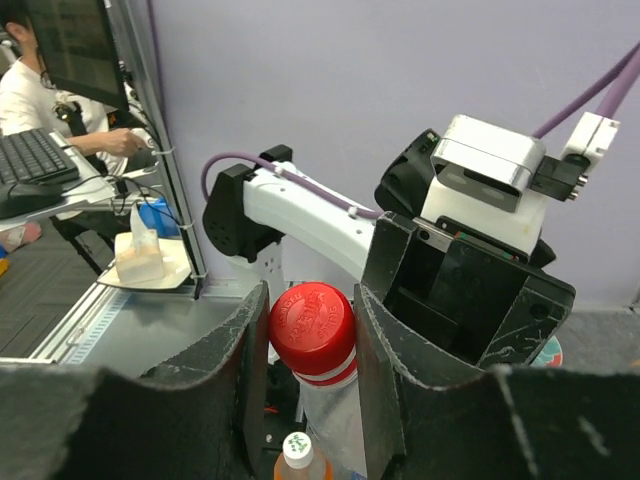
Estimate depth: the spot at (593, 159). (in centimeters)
15.9
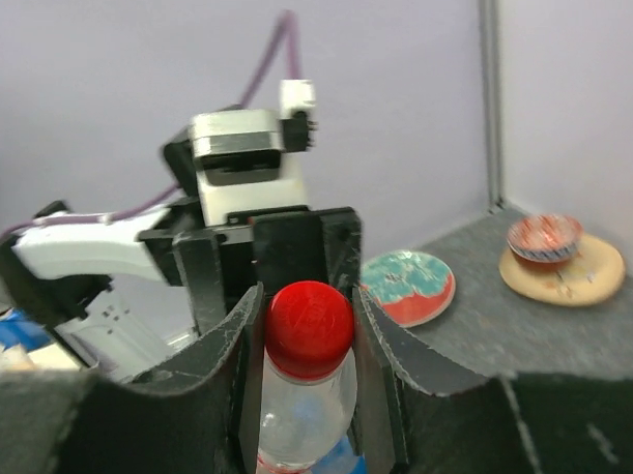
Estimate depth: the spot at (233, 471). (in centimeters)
8.0
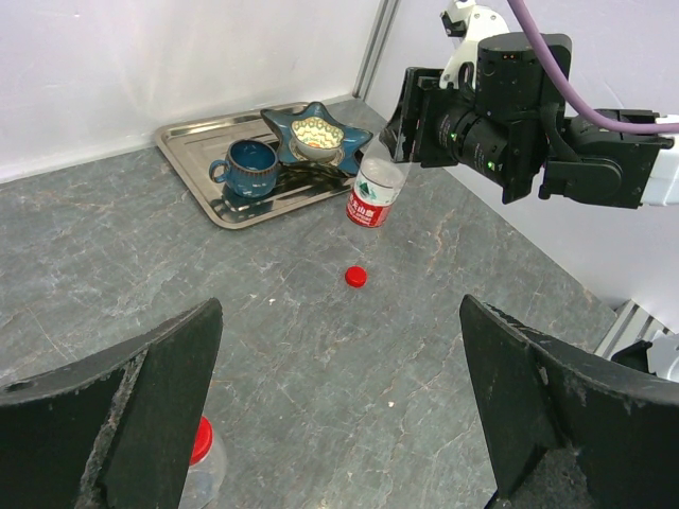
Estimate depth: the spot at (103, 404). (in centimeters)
7.7
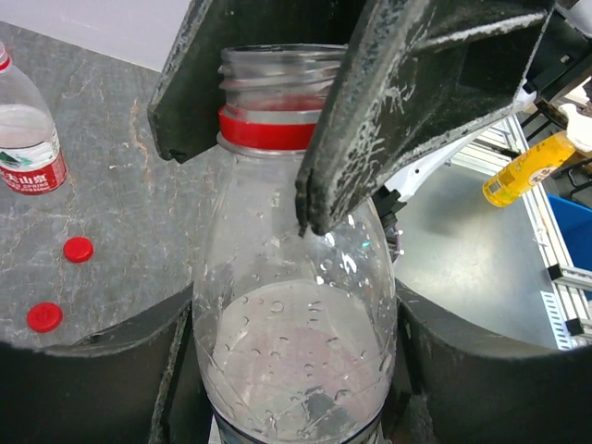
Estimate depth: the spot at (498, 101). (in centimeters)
9.7
